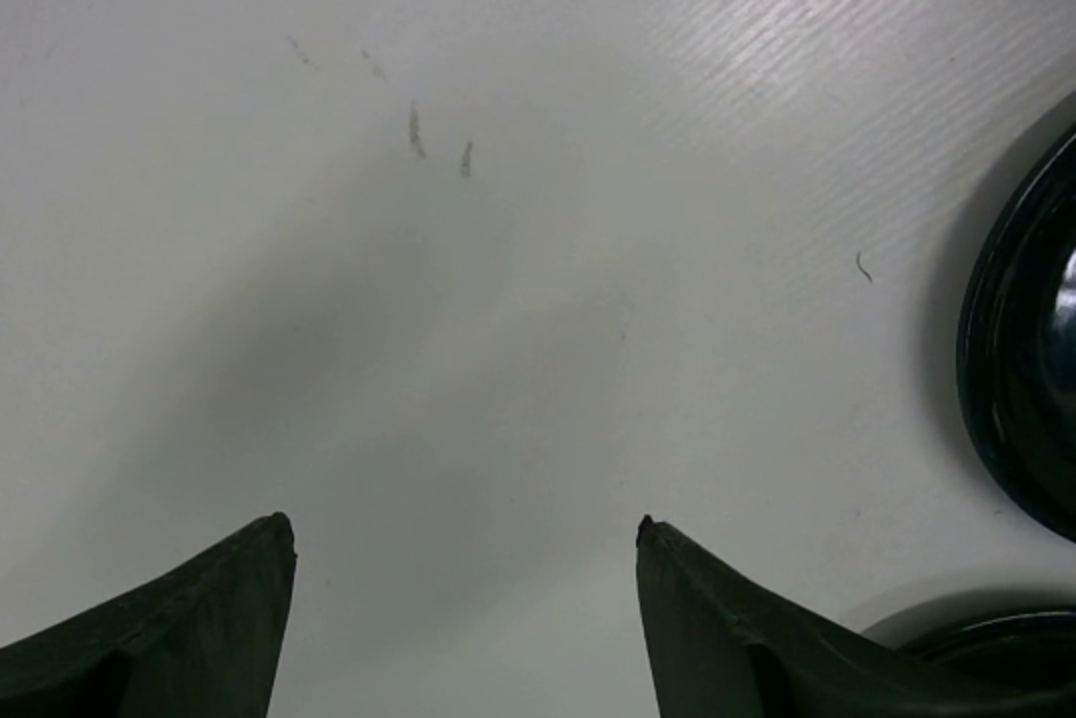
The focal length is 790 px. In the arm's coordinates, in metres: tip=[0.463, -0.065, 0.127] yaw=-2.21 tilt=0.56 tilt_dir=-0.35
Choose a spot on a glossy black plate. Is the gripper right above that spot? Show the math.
Glossy black plate: at (1045, 329)
Spot straight below the gripper: (537, 383)
Offset right in the picture: about 0.144 m
Offset up in the picture: about 0.022 m
Picture right, in the arm's axes = (cos(yaw), sin(yaw)) = (cos(-2.21), sin(-2.21)) = (-0.597, -0.803)
Picture up, in the arm's axes = (-sin(yaw), cos(yaw)) = (0.803, -0.597)
Move = offset right * picture right + offset up * picture up = 0.144 * (-0.597, -0.803) + 0.022 * (0.803, -0.597) = (-0.068, -0.129) m
New position = tip + move = (0.463, -0.065) + (-0.068, -0.129) = (0.395, -0.194) m
Length of the move = sqrt((-0.068)^2 + (-0.129)^2) = 0.146 m
Lined up (within 0.02 m)? 0.146 >= 0.02, so no
